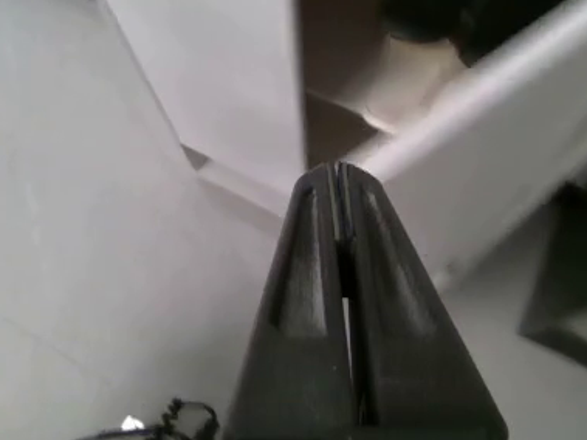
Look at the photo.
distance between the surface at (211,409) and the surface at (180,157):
0.51 metres
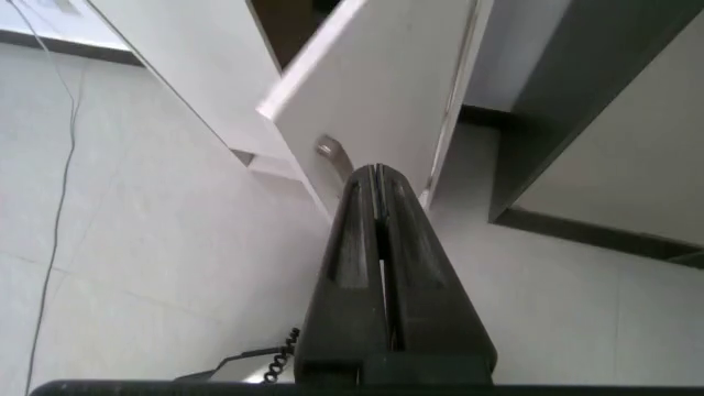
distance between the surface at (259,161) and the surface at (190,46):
0.57 metres
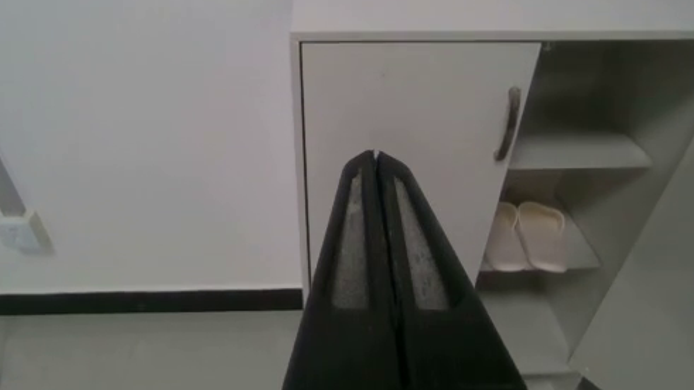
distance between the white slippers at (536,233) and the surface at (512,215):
0.05 metres
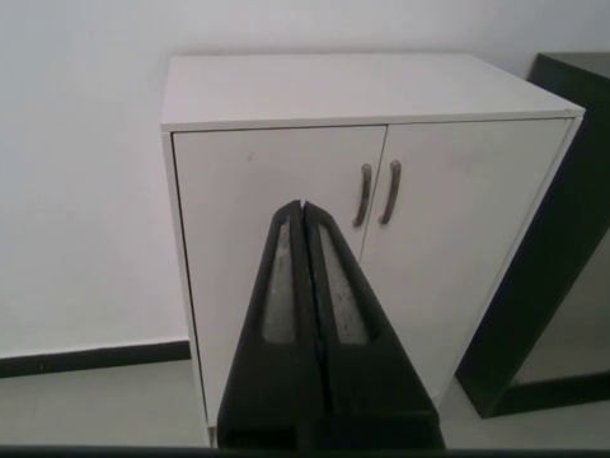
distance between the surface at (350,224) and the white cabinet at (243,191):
0.15 metres
